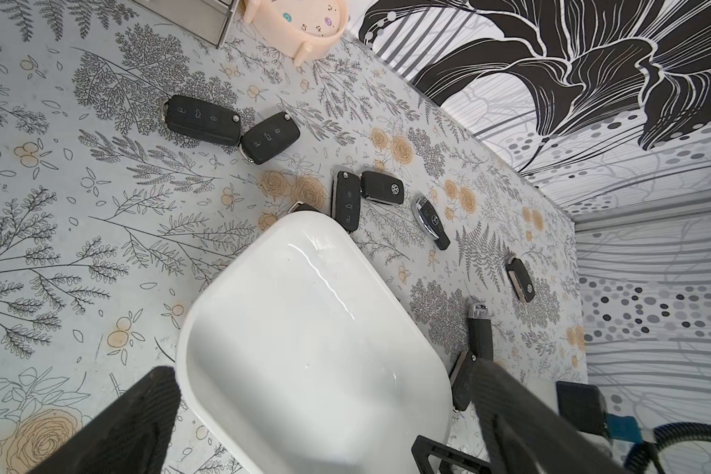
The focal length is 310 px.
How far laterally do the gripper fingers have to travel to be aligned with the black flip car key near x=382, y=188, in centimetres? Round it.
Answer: Right 8 centimetres.
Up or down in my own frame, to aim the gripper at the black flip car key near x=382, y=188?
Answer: Down.
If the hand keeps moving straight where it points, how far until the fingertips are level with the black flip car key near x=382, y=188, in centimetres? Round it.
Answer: About 28 centimetres.
